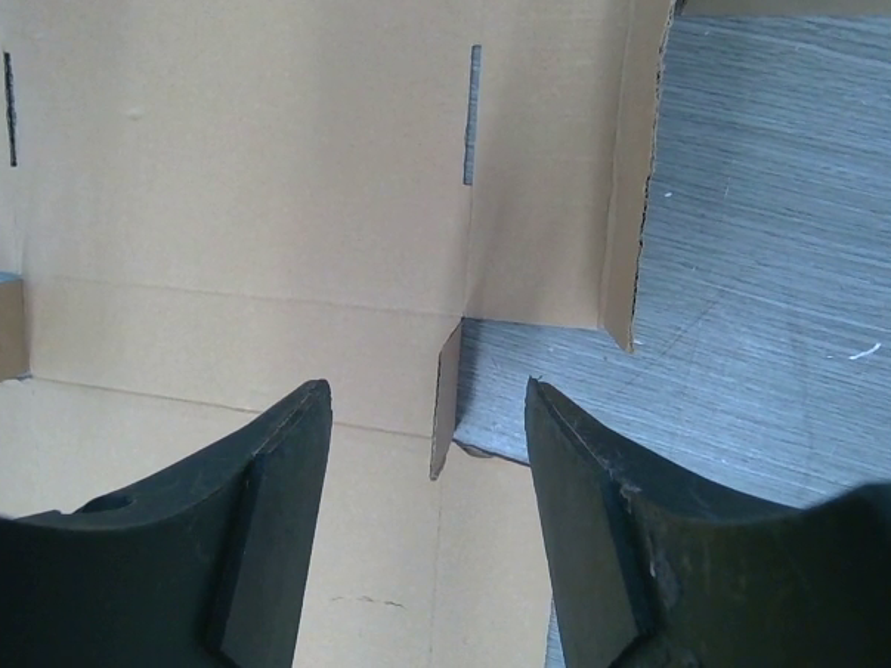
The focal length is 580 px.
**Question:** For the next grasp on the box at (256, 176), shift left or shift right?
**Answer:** left

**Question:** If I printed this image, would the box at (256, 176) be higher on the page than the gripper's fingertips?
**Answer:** yes

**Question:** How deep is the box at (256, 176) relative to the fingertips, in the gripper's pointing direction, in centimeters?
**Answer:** approximately 15.5 centimeters

